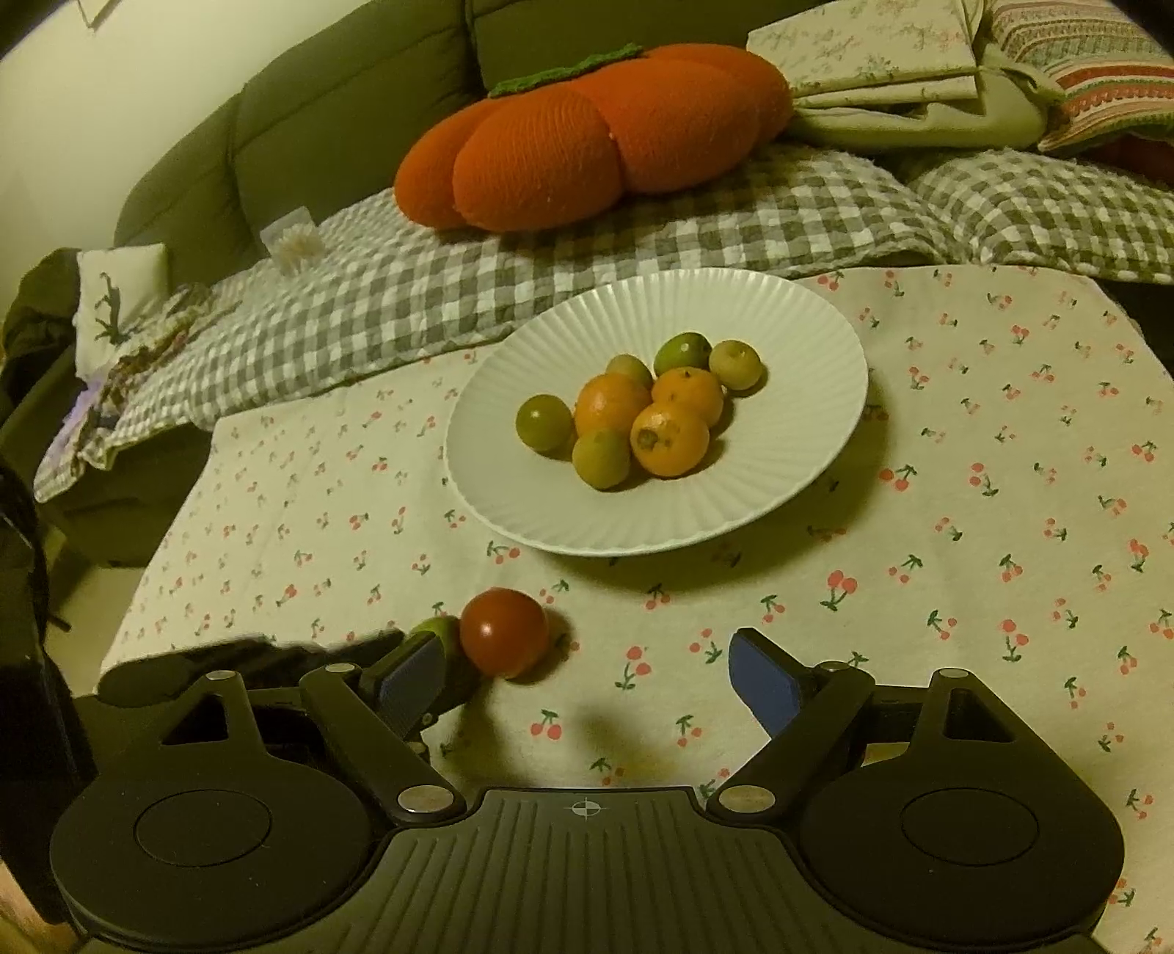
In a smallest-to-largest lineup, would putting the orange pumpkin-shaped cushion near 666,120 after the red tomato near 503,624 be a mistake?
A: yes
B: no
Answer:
B
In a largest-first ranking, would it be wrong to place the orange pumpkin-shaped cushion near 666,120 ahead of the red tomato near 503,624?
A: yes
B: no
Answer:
B
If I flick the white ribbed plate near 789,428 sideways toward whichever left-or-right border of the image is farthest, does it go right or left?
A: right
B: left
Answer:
B
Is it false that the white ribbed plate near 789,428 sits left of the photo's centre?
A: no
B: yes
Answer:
B
